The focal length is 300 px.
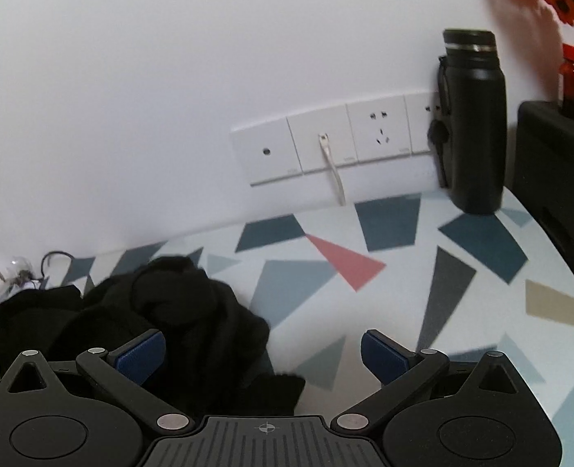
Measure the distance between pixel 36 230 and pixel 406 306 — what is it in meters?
0.707

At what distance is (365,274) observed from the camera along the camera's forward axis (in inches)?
13.73

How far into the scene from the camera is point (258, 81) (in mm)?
384

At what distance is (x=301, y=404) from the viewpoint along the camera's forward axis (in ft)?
0.793

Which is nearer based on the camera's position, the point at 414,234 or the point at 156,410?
the point at 156,410

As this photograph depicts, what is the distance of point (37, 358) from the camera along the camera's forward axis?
6.2 cm

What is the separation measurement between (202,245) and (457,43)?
476 mm

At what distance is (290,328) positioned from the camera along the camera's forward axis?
31.6 centimetres

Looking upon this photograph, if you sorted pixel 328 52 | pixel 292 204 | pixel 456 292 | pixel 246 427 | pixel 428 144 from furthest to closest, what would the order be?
pixel 292 204 → pixel 428 144 → pixel 328 52 → pixel 456 292 → pixel 246 427

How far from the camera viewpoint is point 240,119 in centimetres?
41.7

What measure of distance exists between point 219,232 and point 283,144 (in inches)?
7.22

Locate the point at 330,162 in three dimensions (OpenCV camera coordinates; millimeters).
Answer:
(63, -103, 437)

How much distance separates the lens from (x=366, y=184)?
468 millimetres

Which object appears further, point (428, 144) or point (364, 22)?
point (428, 144)

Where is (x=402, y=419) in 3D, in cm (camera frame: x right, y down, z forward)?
(2.6, 3.9, 5.4)

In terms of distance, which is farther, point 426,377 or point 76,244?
point 76,244

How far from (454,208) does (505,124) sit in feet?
0.484

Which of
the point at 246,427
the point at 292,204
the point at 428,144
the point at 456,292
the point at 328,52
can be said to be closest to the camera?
the point at 246,427

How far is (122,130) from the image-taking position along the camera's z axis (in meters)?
0.405

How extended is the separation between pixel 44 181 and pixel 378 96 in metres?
0.593

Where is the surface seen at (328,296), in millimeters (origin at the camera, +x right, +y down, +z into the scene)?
(46, 70, 337)

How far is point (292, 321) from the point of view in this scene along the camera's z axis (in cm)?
32.2

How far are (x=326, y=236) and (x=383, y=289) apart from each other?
0.420ft
